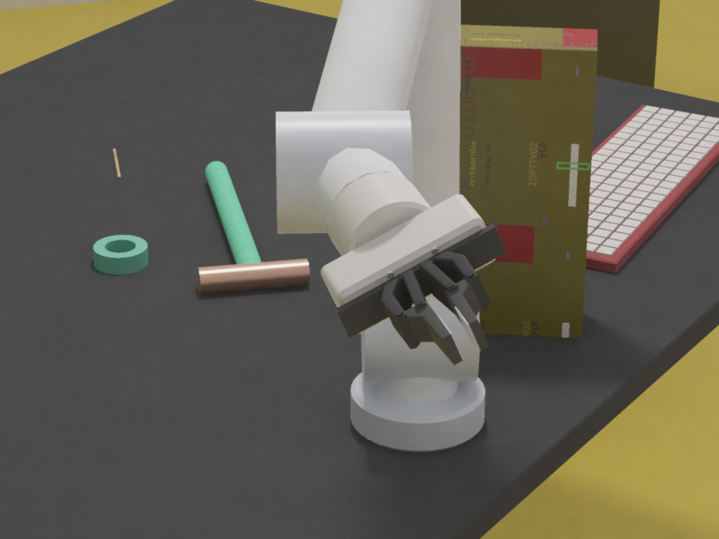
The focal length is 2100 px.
Q: Along the viewing direction, how far away is the hammer located at (243, 248)?
[A] 214 cm [B] 133 cm
A: A
Q: Let me check the distance from the hammer located at (243, 248) to the point at (142, 223).
[A] 24 cm [B] 16 cm
A: B
Q: Need to know if the point at (579, 277) is further from the camera than the point at (708, 123).
[A] Yes [B] No
A: B
Q: distance from camera to the keyboard located at (644, 179)?
[A] 233 cm [B] 114 cm
A: A
Q: Distance of the point at (142, 223) from the lens?
[A] 334 cm [B] 494 cm [C] 225 cm
A: C
Q: what depth is the point at (395, 27) at
[A] 556 cm [B] 367 cm [C] 160 cm [D] 242 cm
A: C
Q: is the point at (569, 388) further away than 84 cm from cam
[A] No [B] Yes
A: B
